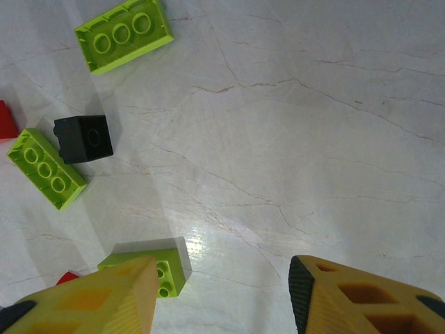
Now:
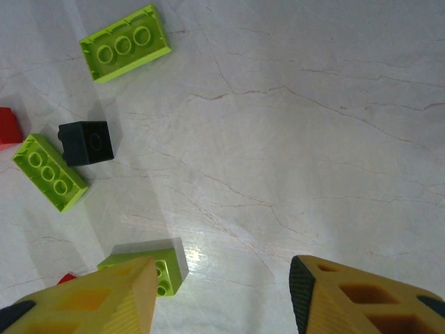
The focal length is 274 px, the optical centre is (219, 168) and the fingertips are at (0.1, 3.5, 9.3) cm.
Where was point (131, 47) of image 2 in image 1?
[130, 36]
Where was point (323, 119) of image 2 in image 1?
[336, 114]
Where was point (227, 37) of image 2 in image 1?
[233, 25]
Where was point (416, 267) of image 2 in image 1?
[431, 271]
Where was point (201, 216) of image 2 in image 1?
[206, 215]
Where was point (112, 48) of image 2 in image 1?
[110, 36]
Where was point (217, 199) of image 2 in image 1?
[222, 197]
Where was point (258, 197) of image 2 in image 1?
[265, 196]
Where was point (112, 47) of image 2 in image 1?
[110, 36]
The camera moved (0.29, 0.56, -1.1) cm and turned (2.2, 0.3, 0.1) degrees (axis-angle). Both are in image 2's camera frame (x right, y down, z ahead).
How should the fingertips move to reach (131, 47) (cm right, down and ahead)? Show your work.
Same point in image 1: (130, 36)
Lens distortion: small
Without the rotation = (130, 36) rotated by (-2.2, -0.3, -0.1) degrees = (130, 49)
Shift in y = 49 - 47 = 2 px, too small to triangulate
Estimated depth ≈ 19.3 cm
Right of the camera = (x - centre x) * depth / focal length = (131 - 219) * 19.3 / 274 = -6.2 cm
Down from the camera = (y - centre y) * depth / focal length = (47 - 168) * 19.3 / 274 = -8.5 cm
From the fingertips = (right, down, depth) - fingertips = (-6.2, -8.5, 19.3) - (0.1, 3.5, 9.3) = (-6.3, -12.0, 10.0) cm
Between the fingers? no
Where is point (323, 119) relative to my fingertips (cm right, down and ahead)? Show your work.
Same point in image 1: (336, 114)
Lens distortion: small, but the shift is too small to rely on once the turn is undone
Estimated depth ≈ 18.7 cm
Right of the camera = (x - centre x) * depth / focal length = (323 - 219) * 18.7 / 274 = 7.1 cm
Down from the camera = (y - centre y) * depth / focal length = (119 - 168) * 18.7 / 274 = -3.3 cm
From the fingertips = (right, down, depth) - fingertips = (7.1, -3.3, 18.7) - (0.1, 3.5, 9.3) = (7.0, -6.8, 9.4) cm
Between the fingers? no
